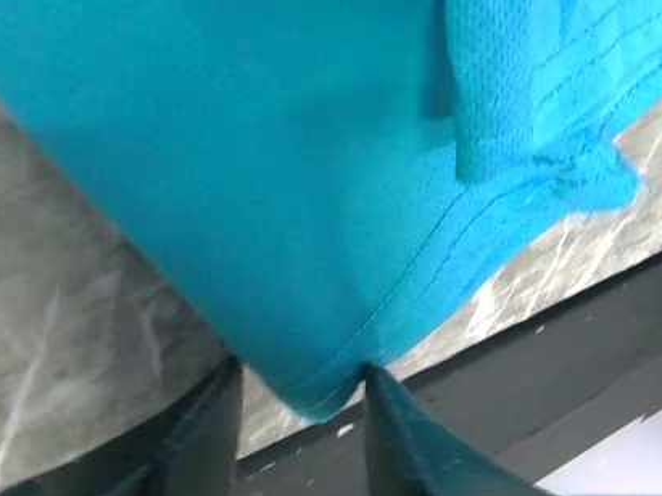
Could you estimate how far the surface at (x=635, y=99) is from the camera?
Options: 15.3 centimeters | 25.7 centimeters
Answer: 15.3 centimeters
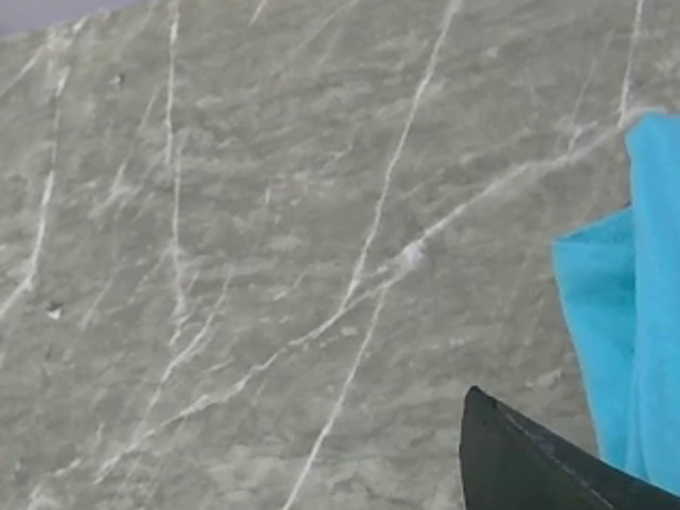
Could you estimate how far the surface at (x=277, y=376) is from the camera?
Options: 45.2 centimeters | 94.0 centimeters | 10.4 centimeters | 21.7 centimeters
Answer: 45.2 centimeters
